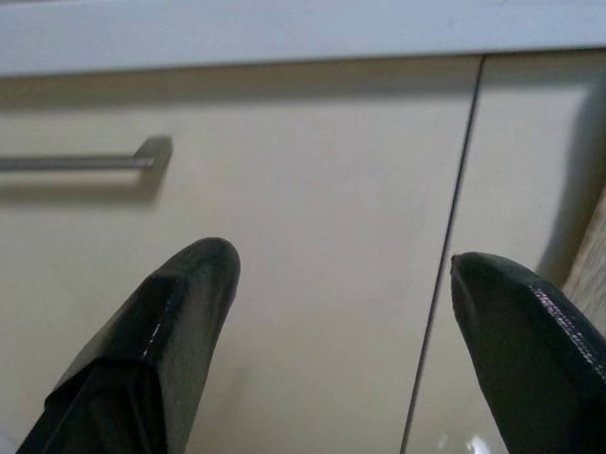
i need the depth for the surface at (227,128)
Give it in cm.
Somewhere near 26 cm.
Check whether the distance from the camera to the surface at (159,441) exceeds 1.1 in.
yes
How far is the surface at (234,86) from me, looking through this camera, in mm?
I'd say 237 mm.
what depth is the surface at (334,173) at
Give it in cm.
It's about 27 cm away.
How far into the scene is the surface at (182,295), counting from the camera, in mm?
Maybe 72 mm.
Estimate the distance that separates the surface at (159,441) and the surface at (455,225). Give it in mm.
About 266 mm, straight-line.
